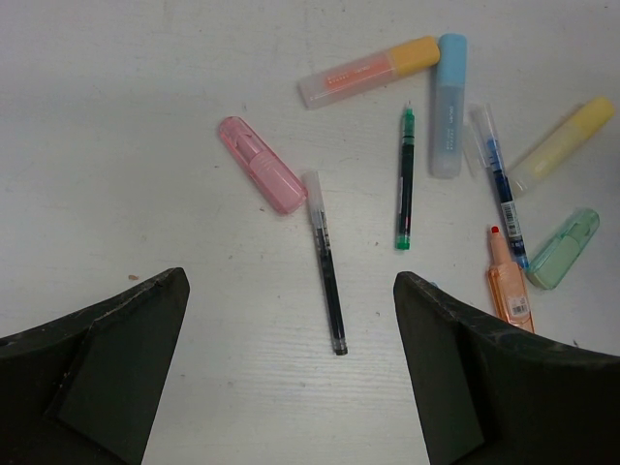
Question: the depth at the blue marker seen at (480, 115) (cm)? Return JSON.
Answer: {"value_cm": 32.6}

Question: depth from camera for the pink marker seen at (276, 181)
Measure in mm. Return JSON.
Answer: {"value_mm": 281}

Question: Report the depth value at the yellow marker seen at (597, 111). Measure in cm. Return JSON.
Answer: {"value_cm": 32.7}

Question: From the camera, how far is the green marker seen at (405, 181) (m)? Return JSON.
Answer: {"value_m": 0.305}

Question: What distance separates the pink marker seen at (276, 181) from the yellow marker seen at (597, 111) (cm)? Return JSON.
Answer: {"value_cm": 28.8}

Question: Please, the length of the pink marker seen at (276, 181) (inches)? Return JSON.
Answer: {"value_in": 3.4}

